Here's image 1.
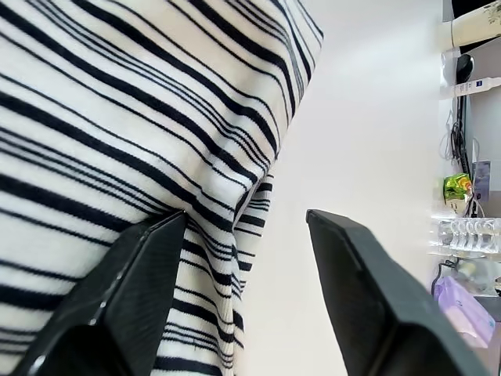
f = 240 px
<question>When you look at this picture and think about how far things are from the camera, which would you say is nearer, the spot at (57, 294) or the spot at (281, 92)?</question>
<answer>the spot at (57, 294)</answer>
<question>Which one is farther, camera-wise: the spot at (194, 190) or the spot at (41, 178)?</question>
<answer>the spot at (194, 190)</answer>
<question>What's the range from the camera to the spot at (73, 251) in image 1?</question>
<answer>2.6 inches</answer>
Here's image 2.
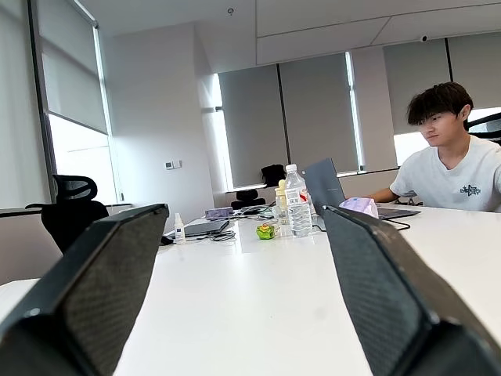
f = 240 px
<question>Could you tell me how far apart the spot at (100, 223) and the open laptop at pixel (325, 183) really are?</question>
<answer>36.1 inches</answer>
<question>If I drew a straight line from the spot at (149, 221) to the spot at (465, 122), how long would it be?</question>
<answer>49.1 inches</answer>
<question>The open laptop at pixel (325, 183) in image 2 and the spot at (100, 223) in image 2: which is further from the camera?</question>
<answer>the open laptop at pixel (325, 183) in image 2</answer>
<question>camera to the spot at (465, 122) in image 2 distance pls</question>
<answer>36.3 inches</answer>
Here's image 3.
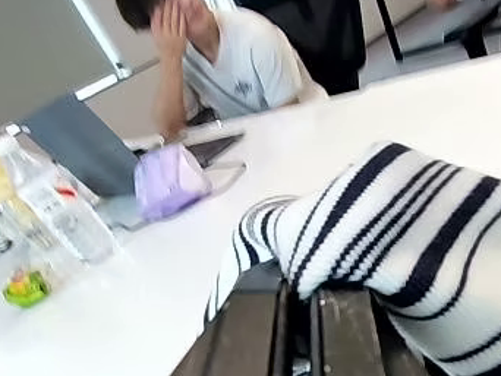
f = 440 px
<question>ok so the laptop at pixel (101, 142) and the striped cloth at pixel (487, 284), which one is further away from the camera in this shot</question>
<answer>the laptop</answer>
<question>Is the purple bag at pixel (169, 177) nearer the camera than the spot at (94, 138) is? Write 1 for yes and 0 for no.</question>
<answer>1</answer>
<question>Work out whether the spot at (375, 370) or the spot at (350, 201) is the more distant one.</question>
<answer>the spot at (350, 201)</answer>
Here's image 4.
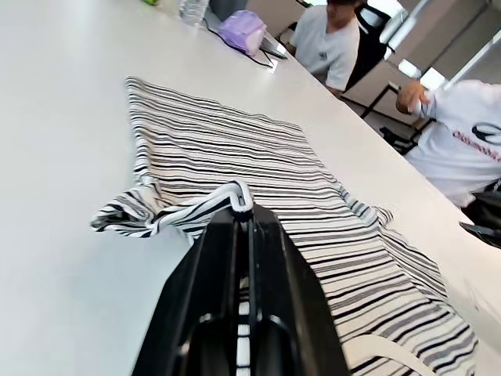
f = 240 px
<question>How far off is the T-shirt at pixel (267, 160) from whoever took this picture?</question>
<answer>13.1 inches</answer>
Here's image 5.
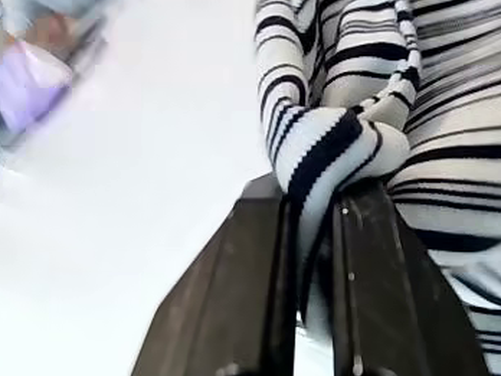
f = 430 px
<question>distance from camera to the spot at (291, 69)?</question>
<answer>4.1 inches</answer>
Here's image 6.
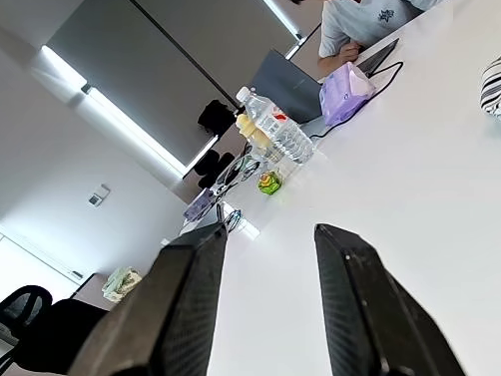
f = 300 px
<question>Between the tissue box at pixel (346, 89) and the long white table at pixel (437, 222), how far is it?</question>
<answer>21.2 inches</answer>
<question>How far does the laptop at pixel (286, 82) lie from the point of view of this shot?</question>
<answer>35.2 inches</answer>
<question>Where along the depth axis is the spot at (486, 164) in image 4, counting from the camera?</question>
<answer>38.1 inches</answer>
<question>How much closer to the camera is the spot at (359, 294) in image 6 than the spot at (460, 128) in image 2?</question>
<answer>33.6 inches</answer>
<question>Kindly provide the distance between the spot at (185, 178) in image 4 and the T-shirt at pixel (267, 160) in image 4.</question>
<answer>5.3 inches</answer>
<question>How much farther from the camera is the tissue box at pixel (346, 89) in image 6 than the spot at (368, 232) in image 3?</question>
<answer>25.6 inches</answer>
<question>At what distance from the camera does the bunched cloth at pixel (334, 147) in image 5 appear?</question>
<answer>3.0 inches</answer>
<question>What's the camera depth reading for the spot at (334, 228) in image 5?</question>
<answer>2.8 inches</answer>
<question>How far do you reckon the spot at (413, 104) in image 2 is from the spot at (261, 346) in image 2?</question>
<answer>45.2 inches</answer>
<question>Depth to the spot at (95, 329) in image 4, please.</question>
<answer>5.3 inches</answer>
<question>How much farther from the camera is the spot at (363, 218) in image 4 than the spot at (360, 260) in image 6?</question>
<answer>10.8 inches</answer>
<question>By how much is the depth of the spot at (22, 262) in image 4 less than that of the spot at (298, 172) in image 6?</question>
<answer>24.3 inches</answer>
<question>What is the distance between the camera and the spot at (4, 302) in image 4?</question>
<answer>4.9 inches</answer>
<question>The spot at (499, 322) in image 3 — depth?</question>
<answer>3.0 inches</answer>
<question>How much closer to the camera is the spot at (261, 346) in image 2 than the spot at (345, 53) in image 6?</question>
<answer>40.8 inches</answer>
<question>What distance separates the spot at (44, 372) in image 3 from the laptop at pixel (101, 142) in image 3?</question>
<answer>19.6 inches</answer>
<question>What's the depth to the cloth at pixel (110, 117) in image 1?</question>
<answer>2.9 inches</answer>
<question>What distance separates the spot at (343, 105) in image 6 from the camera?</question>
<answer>28.4 inches</answer>
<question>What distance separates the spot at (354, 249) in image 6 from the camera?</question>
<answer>2.8 inches</answer>
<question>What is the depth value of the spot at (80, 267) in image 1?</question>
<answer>2.6 inches</answer>
